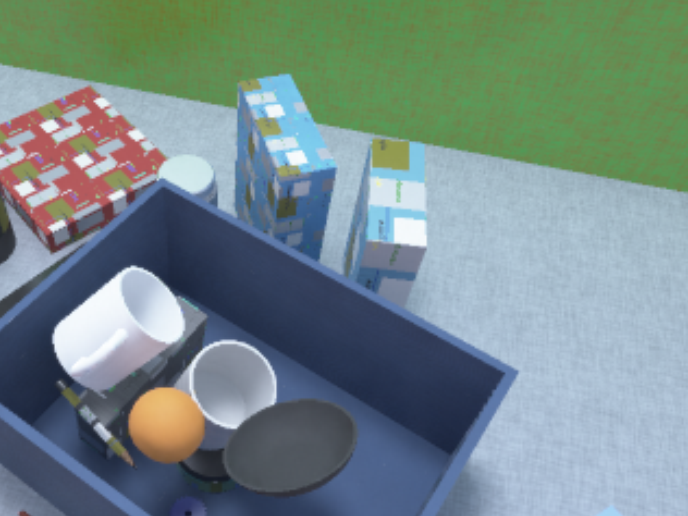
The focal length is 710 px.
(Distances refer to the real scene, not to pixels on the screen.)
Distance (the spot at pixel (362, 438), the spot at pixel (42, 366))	34.5 centimetres
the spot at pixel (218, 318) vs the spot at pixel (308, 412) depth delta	20.7 centimetres
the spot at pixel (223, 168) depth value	100.3 centimetres
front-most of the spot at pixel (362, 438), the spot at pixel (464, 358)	the spot at pixel (464, 358)
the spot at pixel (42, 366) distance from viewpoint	67.1 centimetres
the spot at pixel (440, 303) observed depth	89.9 centimetres
